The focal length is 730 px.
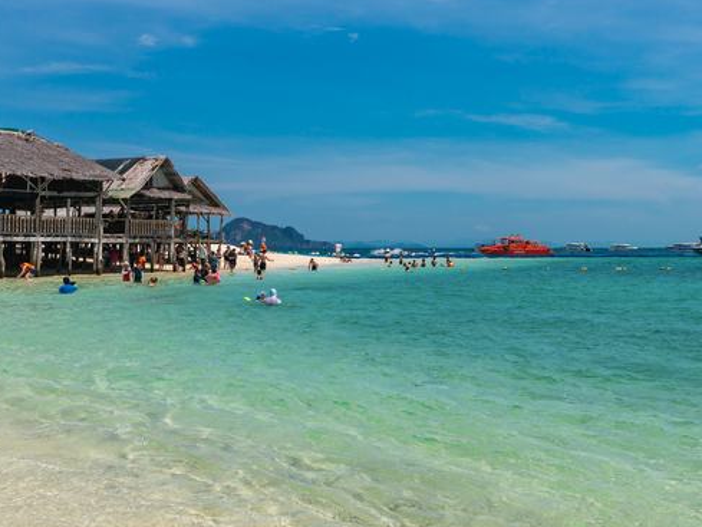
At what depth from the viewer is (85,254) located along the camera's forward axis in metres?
52.7

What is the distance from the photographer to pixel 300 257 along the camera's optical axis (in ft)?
256

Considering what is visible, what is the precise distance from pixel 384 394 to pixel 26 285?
29872 mm

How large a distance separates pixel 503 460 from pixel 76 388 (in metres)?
7.66

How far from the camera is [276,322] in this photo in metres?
24.8

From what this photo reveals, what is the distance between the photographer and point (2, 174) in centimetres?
3732

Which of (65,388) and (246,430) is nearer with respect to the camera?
(246,430)

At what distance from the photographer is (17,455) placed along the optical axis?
8.50 m

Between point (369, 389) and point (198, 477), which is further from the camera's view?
point (369, 389)

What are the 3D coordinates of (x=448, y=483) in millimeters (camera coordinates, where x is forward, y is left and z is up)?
(7669, -1046, -2275)

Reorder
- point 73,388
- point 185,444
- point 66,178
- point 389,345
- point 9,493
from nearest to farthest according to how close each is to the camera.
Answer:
1. point 9,493
2. point 185,444
3. point 73,388
4. point 389,345
5. point 66,178

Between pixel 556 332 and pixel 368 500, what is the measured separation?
16307 mm

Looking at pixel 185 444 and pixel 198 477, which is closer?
pixel 198 477

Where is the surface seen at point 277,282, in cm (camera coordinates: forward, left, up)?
(4668, 429, -112)

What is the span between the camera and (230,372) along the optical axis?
14.9 m

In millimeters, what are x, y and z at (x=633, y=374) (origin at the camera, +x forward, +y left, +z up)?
(14609, -5855, -2290)

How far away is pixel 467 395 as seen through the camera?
1268 centimetres

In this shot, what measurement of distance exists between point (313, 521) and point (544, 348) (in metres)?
13.4

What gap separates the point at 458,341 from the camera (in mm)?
20273

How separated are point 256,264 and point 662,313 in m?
28.5

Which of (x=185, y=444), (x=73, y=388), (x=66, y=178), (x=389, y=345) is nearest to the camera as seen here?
(x=185, y=444)

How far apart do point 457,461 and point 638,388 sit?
241 inches

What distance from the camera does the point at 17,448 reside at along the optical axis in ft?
29.0
